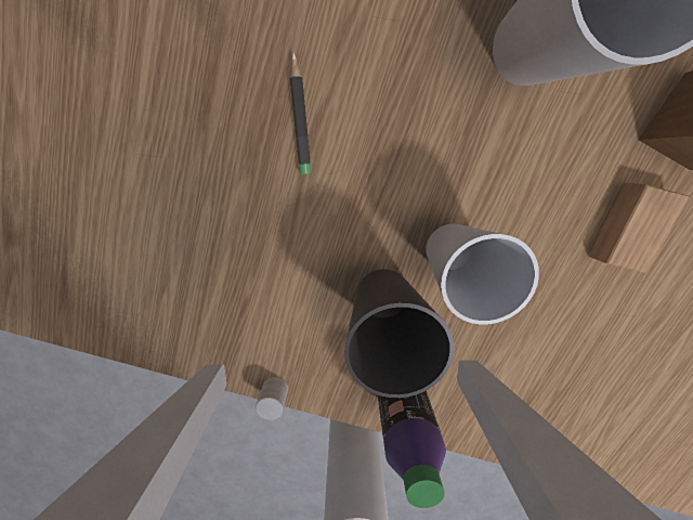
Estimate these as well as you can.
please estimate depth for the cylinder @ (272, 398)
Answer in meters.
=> 0.326 m
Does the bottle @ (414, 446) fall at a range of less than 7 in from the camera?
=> No
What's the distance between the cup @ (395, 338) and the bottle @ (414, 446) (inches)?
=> 3.5 in
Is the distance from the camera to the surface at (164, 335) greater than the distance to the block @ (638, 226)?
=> Yes
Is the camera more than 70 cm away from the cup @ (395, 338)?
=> No
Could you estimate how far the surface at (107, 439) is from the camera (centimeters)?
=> 131.1 cm
